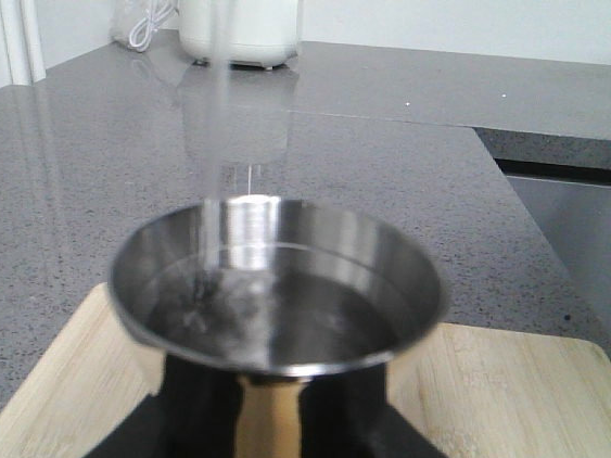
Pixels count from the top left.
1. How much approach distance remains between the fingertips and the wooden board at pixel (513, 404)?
Roughly 10.5 cm.
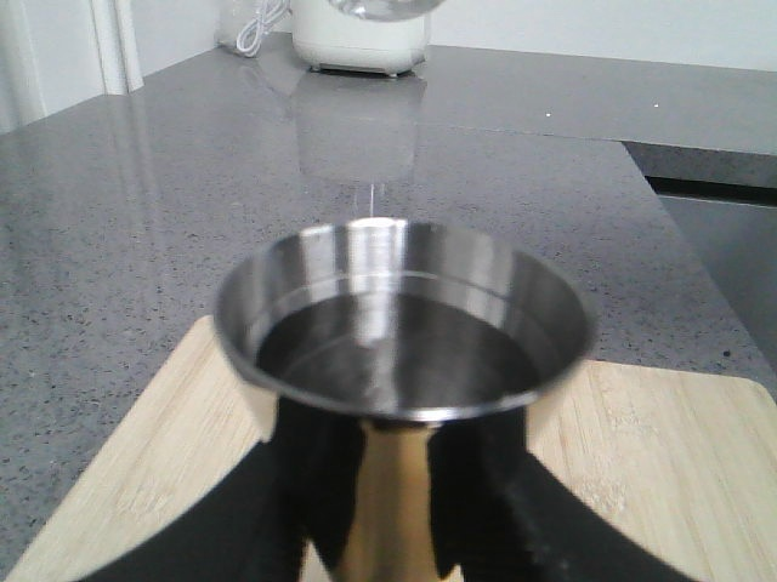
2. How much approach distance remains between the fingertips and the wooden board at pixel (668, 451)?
Roughly 10.5 cm.
